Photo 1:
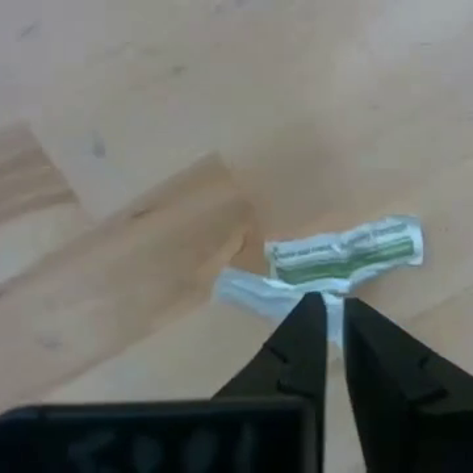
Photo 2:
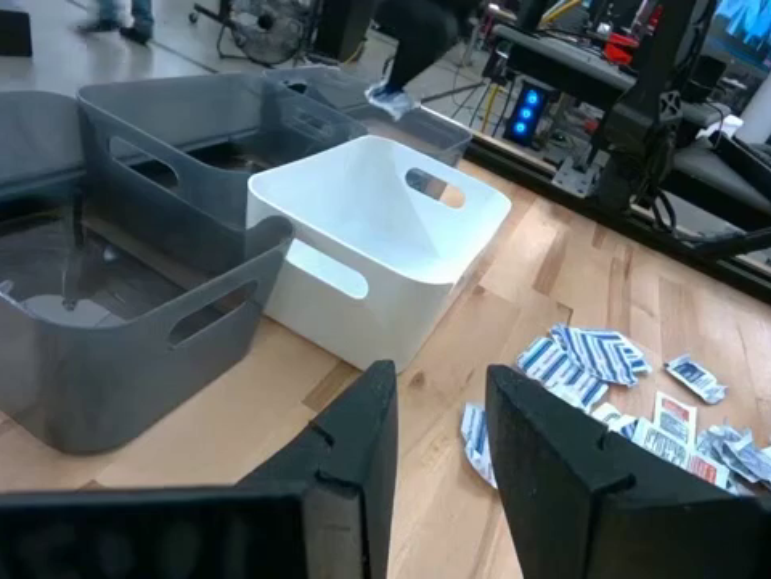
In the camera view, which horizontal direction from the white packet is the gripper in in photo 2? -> left
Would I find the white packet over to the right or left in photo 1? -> right
